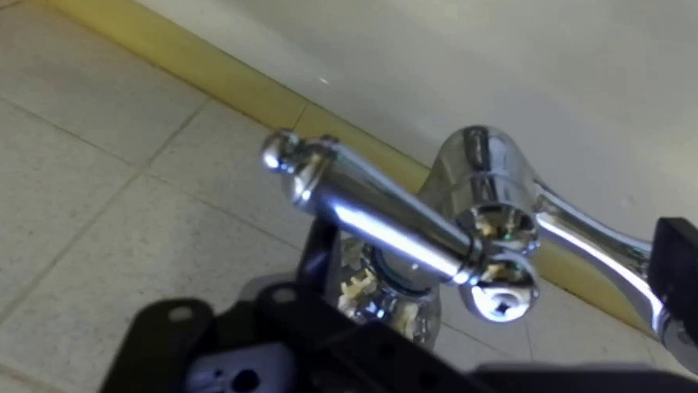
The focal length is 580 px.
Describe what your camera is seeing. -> A chrome faucet with a lever handle is seen close up above a pale tiled surface with a yellowish strip along a white surface, with black gripper parts at the bottom and right.
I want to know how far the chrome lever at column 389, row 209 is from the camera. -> 0.146 m
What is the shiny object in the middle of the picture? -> A chrome faucet with a lever handle
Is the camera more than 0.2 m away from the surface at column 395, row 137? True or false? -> True
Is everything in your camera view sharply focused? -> No, the image is rather soft, and the dark parts near the bottom edge are blurry.
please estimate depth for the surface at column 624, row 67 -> 0.471 m
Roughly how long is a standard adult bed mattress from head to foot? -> It is usually about 1.9 to 2 metres long.
